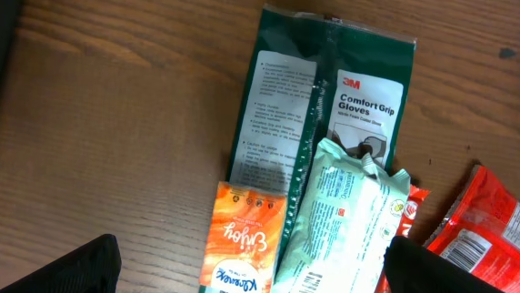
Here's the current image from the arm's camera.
If a gripper meant to grasp the rightmost of the pale green wipes packet @ x=354, y=200 or the orange tissue packet @ x=245, y=233 in the image slipped onto the other one, which did it end up grasping? Answer in JSON.
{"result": "the orange tissue packet"}
Which side of the pale green wipes packet @ x=354, y=200 is its far side from the gripper, right or left, as the camera sees it? Answer in JSON.
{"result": "right"}
